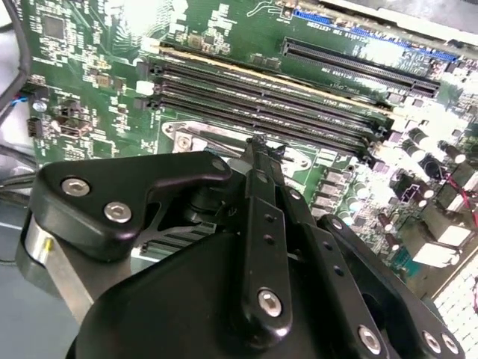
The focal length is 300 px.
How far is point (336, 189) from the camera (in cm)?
21.1
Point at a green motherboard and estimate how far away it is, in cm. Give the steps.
Location: (287, 90)
Endpoints: (29, 40), (452, 162)
Size in the image = sqrt((452 - 29)**2 + (162 - 40)**2) = 440 px
Real size ~ 27.7 cm
Distance from the camera = focal length * real size / size in the image = 300 * 27.7 / 440 = 18.9 cm
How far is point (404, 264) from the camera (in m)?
0.236
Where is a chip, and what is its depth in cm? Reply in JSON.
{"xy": [54, 26], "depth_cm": 17.0}
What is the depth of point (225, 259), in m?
0.078
